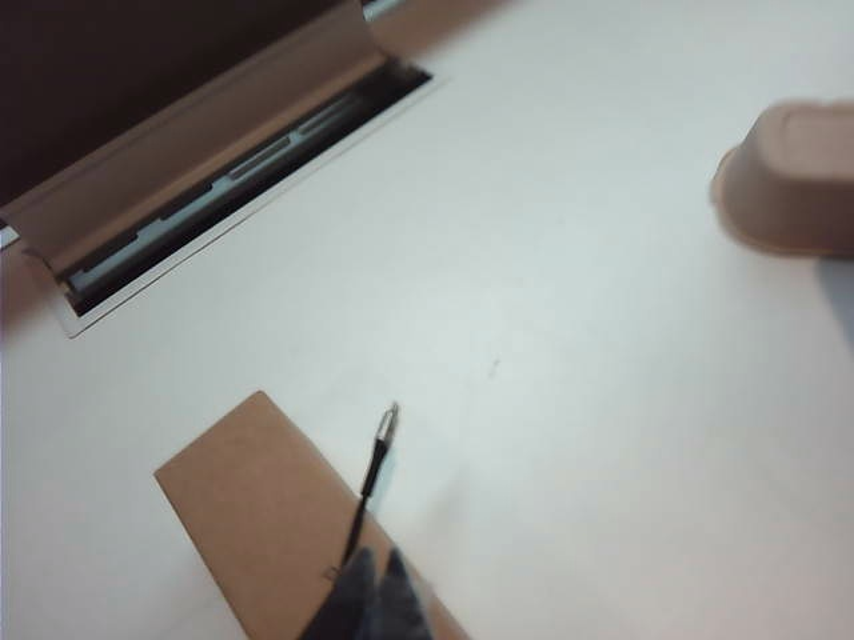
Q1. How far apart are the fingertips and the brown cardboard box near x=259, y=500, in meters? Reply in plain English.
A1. The straight-line distance between the gripper tips and the brown cardboard box near x=259, y=500 is 0.209 metres.

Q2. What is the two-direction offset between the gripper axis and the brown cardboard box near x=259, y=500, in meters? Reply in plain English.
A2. Aligning the claw with the brown cardboard box near x=259, y=500 in the gripper frame takes 0.076 metres to the left and 0.132 metres down.

